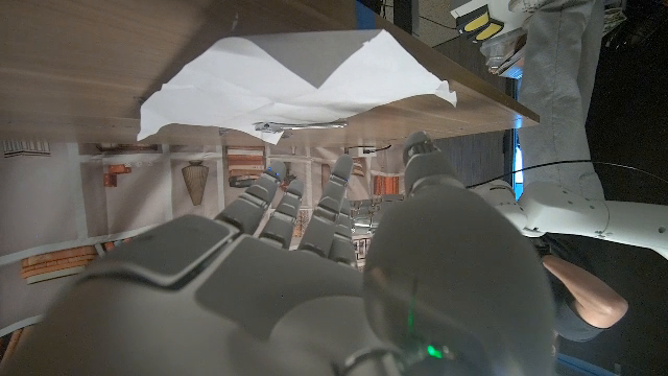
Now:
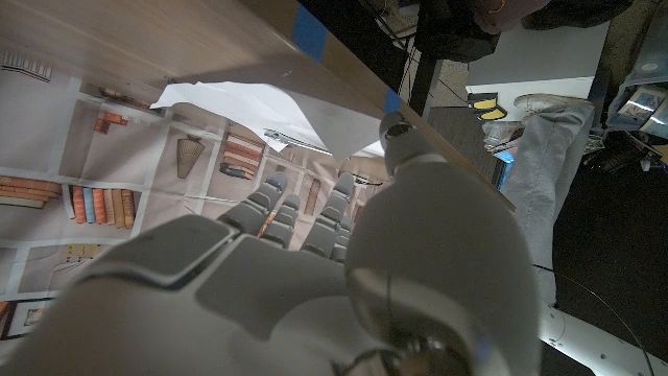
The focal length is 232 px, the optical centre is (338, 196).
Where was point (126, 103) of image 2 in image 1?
[124, 151]
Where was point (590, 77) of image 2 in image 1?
out of view
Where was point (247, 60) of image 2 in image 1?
[192, 24]
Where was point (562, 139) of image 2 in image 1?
[573, 27]
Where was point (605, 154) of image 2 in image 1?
[629, 25]
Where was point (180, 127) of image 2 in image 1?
[179, 157]
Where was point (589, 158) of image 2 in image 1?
[611, 37]
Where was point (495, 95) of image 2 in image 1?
[485, 8]
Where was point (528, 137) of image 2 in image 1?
[534, 39]
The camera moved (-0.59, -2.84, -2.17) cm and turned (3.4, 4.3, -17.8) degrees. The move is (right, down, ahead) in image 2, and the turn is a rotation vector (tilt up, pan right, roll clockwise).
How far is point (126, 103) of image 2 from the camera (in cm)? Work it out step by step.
Match in image 1: (124, 151)
Lens distortion: small, but non-square pixels can throw off triangulation
Estimated depth ≈ 63.3 cm
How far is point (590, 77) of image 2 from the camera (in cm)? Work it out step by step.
Match in image 1: out of view, so can't triangulate
Estimated depth ≈ 92.3 cm
